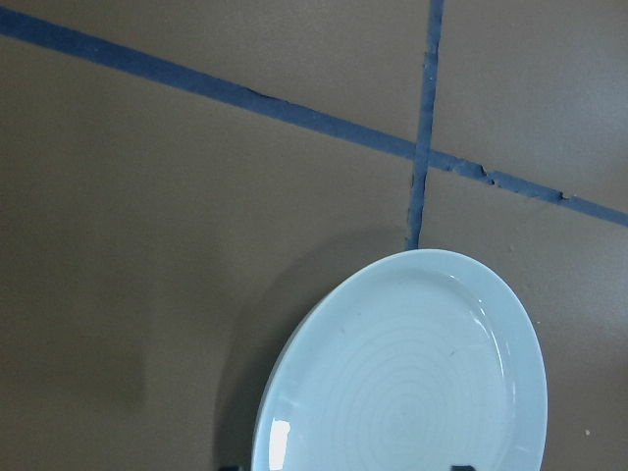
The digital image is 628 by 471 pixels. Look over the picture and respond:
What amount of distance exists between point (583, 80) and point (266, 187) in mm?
266

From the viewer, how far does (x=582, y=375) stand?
32.7 centimetres

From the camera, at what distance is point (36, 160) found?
0.165 metres

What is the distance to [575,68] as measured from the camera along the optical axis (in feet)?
1.072

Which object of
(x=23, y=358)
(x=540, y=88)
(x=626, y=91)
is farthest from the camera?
(x=626, y=91)

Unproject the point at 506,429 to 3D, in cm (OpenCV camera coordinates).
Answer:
(11.8, 11.7, 27.9)

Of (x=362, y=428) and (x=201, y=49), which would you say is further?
(x=362, y=428)

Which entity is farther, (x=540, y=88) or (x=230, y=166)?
(x=540, y=88)

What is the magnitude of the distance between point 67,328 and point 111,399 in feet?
0.107

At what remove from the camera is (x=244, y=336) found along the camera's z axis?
20.3cm

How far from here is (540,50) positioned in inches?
12.11

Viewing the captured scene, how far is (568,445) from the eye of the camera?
0.318 meters

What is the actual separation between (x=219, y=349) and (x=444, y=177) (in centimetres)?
15.7

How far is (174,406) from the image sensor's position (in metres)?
0.187

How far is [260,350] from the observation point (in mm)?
206

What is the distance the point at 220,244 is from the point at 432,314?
0.410 ft

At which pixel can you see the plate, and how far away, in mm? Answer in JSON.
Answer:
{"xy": [412, 379], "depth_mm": 246}

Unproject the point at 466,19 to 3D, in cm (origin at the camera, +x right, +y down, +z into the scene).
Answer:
(9.1, -13.2, 27.3)
